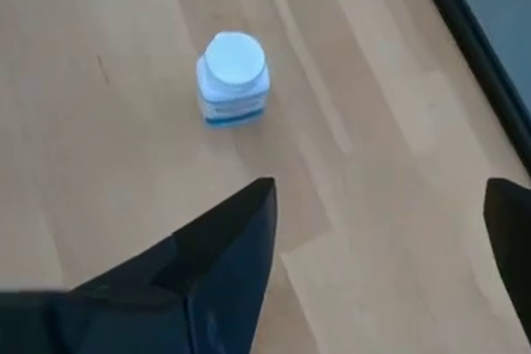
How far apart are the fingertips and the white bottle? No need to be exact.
21 centimetres
